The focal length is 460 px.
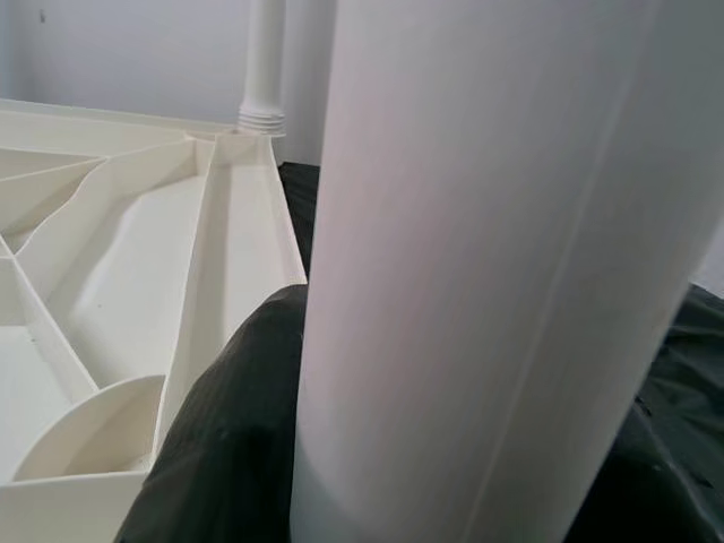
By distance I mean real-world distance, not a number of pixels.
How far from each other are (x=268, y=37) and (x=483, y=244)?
1.757ft

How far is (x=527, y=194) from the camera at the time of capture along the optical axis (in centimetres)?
4.6

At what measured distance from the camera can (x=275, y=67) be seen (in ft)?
1.686

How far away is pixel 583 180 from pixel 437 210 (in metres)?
0.015

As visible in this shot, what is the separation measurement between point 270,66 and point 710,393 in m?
0.490

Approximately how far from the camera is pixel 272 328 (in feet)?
0.225

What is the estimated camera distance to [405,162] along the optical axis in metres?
0.048

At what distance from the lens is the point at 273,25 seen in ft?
1.650

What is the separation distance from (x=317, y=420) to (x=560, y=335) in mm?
30

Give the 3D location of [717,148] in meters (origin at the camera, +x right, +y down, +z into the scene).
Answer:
(0.035, -0.011, 0.044)

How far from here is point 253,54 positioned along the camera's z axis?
1.682 feet

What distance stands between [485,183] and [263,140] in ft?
1.422

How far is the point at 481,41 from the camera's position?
0.140 ft

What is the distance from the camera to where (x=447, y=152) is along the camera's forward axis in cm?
4.6

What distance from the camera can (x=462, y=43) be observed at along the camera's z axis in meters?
0.043

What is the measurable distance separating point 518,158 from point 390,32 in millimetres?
18

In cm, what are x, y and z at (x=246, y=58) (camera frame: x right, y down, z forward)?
(-13.2, -23.7, 52.1)

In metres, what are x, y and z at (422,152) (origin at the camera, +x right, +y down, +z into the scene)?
(0.006, -0.012, 0.047)
